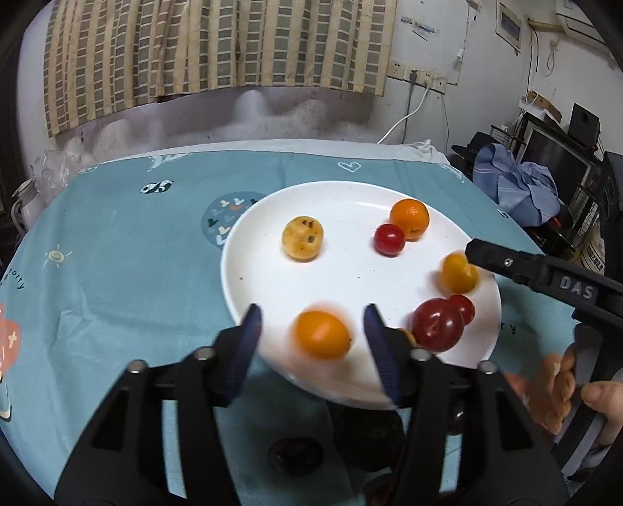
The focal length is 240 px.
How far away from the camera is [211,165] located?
0.35 m

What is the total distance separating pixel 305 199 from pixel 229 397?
230 millimetres

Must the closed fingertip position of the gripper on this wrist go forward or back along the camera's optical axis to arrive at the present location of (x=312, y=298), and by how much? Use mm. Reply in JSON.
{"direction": "forward", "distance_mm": 60}

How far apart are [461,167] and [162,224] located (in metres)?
1.26

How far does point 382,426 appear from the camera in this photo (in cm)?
10.6

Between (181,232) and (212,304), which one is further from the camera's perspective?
(181,232)

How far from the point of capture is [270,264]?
210 mm

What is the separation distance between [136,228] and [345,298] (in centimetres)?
24.7

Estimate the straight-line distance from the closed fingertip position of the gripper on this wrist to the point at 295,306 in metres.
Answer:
0.06

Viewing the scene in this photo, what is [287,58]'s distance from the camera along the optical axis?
23.98 inches

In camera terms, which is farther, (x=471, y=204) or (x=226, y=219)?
(x=471, y=204)

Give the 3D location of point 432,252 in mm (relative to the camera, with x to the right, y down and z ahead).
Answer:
(136, 6, 246)

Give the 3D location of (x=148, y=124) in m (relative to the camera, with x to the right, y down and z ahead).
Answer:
(-0.650, -0.488, 0.695)

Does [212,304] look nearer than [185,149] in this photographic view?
Yes

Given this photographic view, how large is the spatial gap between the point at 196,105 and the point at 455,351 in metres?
1.00

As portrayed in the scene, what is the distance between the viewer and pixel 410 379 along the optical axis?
0.06 metres

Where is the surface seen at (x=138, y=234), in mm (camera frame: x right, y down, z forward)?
(-197, -14, 222)

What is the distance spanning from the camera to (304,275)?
20.8cm

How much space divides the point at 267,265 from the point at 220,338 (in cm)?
12.3

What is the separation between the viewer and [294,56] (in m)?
0.61

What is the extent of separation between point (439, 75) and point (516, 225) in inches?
35.42

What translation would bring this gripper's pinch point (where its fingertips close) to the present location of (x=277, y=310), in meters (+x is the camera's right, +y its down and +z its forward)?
(-0.025, 0.013, 0.046)

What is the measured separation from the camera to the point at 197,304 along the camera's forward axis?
17.5 cm

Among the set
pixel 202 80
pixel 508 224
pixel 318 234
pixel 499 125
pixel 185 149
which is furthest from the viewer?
pixel 499 125

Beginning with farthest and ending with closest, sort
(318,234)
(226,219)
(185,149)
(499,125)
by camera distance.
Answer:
(499,125) > (185,149) > (226,219) > (318,234)

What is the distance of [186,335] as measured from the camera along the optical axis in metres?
0.15

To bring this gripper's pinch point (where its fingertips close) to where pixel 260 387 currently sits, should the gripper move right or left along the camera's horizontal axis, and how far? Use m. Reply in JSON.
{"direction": "left", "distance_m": 0.033}
